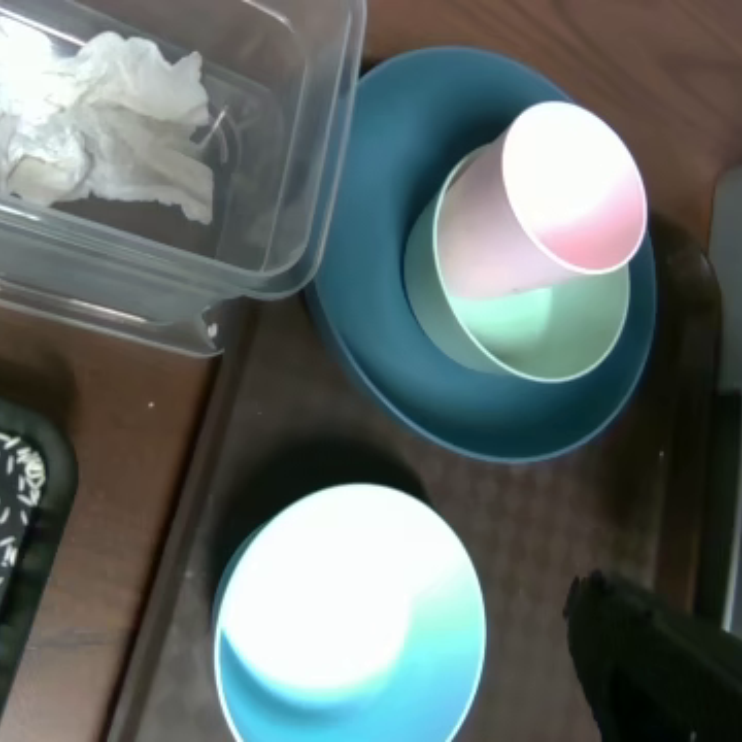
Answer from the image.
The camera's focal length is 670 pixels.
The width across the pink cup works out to 9.1 cm.
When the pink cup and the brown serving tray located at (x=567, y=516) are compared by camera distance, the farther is the brown serving tray.
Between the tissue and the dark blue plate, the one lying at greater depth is the dark blue plate.
